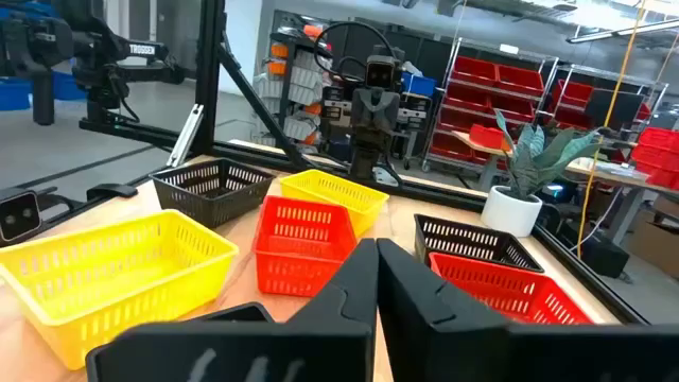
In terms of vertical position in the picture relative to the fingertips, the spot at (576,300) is further down.
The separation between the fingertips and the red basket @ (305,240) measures 14.9 inches.
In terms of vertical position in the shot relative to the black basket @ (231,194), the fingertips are further down.
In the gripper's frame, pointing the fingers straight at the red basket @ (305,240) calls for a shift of 2.4 inches to the left and 6.8 inches down.
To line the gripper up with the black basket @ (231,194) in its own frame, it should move 6.2 inches to the left and 4.2 inches down.
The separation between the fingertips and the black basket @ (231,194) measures 15.2 inches.
